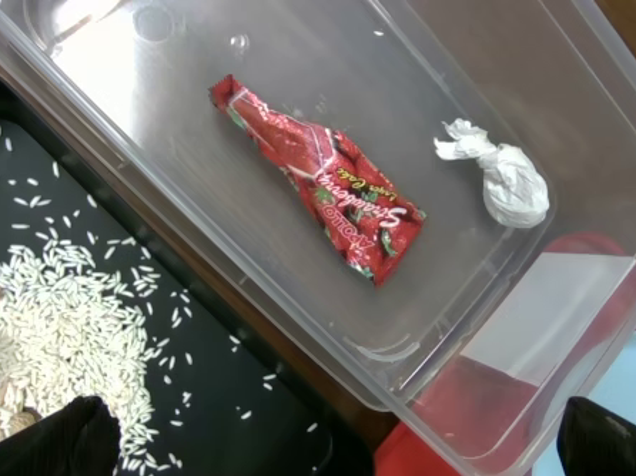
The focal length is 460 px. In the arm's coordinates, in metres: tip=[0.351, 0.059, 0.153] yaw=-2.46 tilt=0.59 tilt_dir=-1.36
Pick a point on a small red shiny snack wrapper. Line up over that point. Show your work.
Small red shiny snack wrapper: pixel (368, 215)
Going straight down, the gripper lands at: (248, 338)
Error right in the image ≈ 0.064 m
Error up in the image ≈ 0.068 m
Image right, in the arm's axes = (cos(yaw), sin(yaw)) = (cos(-2.46), sin(-2.46)) = (-0.777, -0.630)
Image up, in the arm's axes = (-sin(yaw), cos(yaw)) = (0.630, -0.777)
Move = error right * image right + error up * image up = 0.064 * (-0.777, -0.630) + 0.068 * (0.630, -0.777) = (-0.007, -0.093) m
Target = tip + move = (0.351, 0.059) + (-0.007, -0.093) = (0.344, -0.034) m
Length of the move = sqrt((-0.007)^2 + (-0.093)^2) = 0.093 m
Lined up already (within 0.02 m)? 0.093 >= 0.02, so no
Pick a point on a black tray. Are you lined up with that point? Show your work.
Black tray: pixel (257, 458)
Going straight down, the gripper lands at: (248, 338)
Error right in the image ≈ 0.007 m
Error up in the image ≈ -0.065 m
Image right, in the arm's axes = (cos(yaw), sin(yaw)) = (cos(-2.46), sin(-2.46)) = (-0.777, -0.630)
Image up, in the arm's axes = (-sin(yaw), cos(yaw)) = (0.630, -0.777)
Move = error right * image right + error up * image up = 0.007 * (-0.777, -0.630) + (-0.065) * (0.630, -0.777) = (-0.046, 0.046) m
Target = tip + move = (0.351, 0.059) + (-0.046, 0.046) = (0.305, 0.105) m
Length of the move = sqrt((-0.046)^2 + 0.046^2) = 0.065 m
Lined up (within 0.02 m)? 0.065 >= 0.02, so no
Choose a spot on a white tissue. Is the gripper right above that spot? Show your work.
White tissue: pixel (516, 201)
Going straight down, the gripper lands at: (248, 338)
Error right in the image ≈ 0.149 m
Error up in the image ≈ 0.079 m
Image right, in the arm's axes = (cos(yaw), sin(yaw)) = (cos(-2.46), sin(-2.46)) = (-0.777, -0.630)
Image up, in the arm's axes = (-sin(yaw), cos(yaw)) = (0.630, -0.777)
Move = error right * image right + error up * image up = 0.149 * (-0.777, -0.630) + 0.079 * (0.630, -0.777) = (-0.066, -0.155) m
Target = tip + move = (0.351, 0.059) + (-0.066, -0.155) = (0.285, -0.096) m
Length of the move = sqrt((-0.066)^2 + (-0.155)^2) = 0.168 m
Lined up (within 0.02 m)? 0.168 >= 0.02, so no
